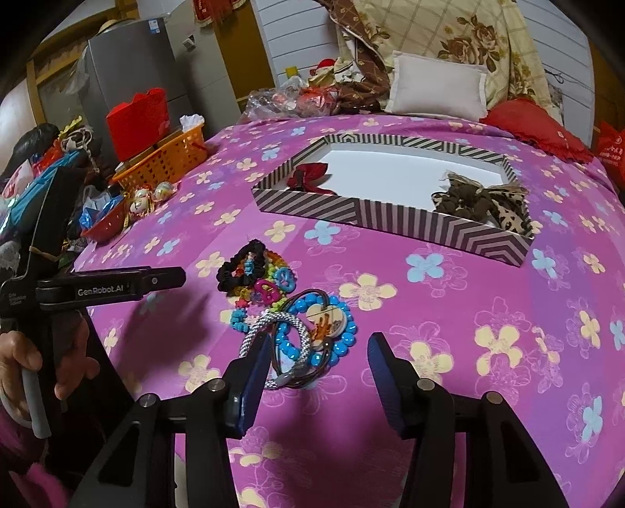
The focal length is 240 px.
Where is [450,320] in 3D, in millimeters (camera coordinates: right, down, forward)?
(103, 32, 161)

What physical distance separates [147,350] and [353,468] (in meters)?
0.220

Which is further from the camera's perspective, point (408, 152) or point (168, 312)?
point (408, 152)

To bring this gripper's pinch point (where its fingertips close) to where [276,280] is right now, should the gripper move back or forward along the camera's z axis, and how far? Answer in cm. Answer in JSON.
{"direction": "forward", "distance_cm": 7.6}

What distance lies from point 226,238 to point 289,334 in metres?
0.175

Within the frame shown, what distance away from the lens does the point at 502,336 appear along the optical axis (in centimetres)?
13.9

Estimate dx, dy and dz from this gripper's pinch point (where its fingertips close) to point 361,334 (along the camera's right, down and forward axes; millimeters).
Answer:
(33, 5, 43)

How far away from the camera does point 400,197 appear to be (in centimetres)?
27.8

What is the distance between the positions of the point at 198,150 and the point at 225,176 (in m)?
0.271

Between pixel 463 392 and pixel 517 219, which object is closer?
pixel 463 392

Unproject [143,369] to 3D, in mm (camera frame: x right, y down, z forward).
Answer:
(-172, 92, 184)

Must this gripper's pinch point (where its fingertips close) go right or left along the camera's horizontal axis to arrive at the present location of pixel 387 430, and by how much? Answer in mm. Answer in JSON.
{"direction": "right", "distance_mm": 44}

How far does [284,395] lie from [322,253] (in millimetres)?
139

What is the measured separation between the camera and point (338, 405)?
14.1 cm

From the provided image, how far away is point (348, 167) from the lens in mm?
360

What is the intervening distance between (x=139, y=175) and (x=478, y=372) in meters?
0.740

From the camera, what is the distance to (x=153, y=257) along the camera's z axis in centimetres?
31.6

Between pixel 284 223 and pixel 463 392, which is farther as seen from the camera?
pixel 284 223

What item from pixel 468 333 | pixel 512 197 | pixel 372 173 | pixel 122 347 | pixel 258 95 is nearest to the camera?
pixel 468 333

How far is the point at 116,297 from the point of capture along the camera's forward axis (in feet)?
0.384

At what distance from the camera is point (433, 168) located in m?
0.317

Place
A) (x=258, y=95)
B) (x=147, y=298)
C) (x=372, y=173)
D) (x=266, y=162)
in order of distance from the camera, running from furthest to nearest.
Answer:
(x=258, y=95)
(x=266, y=162)
(x=372, y=173)
(x=147, y=298)

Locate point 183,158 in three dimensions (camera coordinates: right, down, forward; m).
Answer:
(-0.385, -0.349, 0.565)

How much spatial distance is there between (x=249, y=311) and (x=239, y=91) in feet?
5.293

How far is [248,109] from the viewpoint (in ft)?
2.669

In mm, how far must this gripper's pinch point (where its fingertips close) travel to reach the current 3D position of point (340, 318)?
41

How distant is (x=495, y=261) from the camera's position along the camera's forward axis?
18.5 cm
